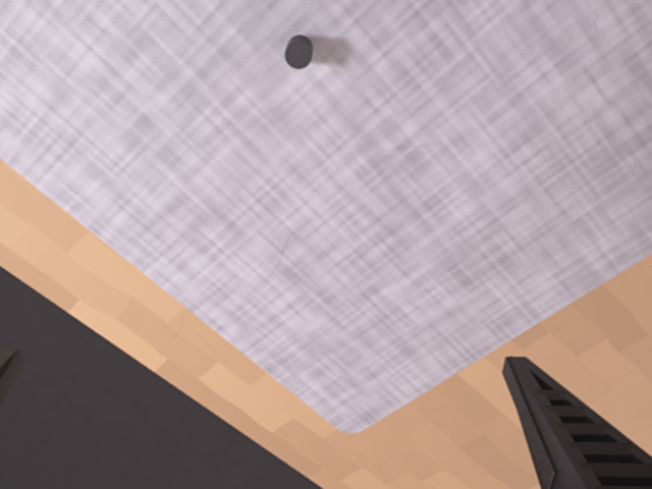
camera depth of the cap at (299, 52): 0.344 m
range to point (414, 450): 0.535 m
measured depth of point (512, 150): 0.392 m
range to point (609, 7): 0.348 m
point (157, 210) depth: 0.417 m
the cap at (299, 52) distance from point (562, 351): 0.311 m
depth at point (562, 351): 0.476 m
